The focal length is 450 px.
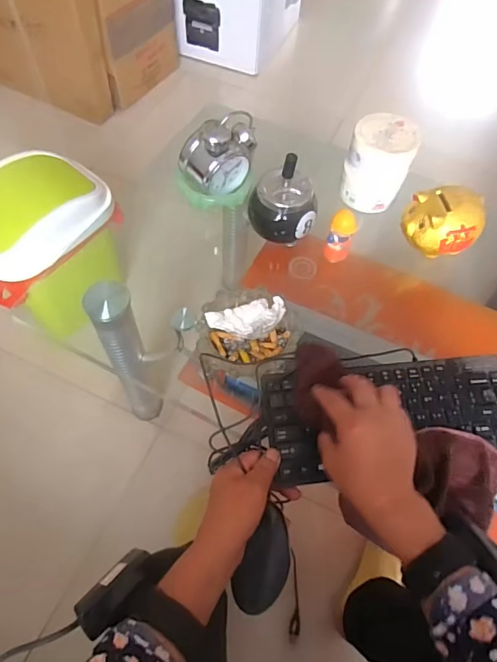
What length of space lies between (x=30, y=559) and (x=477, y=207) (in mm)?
993

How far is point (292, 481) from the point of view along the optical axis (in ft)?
1.571

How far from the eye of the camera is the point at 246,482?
44.1cm

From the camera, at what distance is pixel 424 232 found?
2.087 feet

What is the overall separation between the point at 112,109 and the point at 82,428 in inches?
47.45

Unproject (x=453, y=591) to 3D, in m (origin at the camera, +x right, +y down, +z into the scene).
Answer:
(0.151, 0.192, 0.329)

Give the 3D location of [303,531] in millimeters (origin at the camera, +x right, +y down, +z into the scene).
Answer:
(114, 412, 916)

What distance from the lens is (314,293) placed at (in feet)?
2.847

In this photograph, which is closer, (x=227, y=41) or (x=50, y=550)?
(x=50, y=550)

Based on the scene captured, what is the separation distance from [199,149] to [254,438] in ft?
1.396

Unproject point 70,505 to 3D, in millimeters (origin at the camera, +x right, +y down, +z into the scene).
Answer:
(-368, 361, 922)

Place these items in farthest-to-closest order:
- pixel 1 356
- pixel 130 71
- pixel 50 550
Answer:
1. pixel 130 71
2. pixel 1 356
3. pixel 50 550

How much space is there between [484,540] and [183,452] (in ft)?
2.211

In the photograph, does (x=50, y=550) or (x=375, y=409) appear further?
(x=50, y=550)

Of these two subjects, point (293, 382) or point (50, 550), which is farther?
point (50, 550)

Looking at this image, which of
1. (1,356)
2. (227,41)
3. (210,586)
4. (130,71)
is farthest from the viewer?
(227,41)

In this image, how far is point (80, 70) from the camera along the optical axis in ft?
4.986

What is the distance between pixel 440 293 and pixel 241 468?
1.818 feet

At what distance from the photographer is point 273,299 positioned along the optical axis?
22.98 inches

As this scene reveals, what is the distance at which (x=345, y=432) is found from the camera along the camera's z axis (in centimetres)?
41.9

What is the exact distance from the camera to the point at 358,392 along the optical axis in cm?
45.5

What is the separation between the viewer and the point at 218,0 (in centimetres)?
173.7

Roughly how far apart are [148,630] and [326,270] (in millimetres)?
680
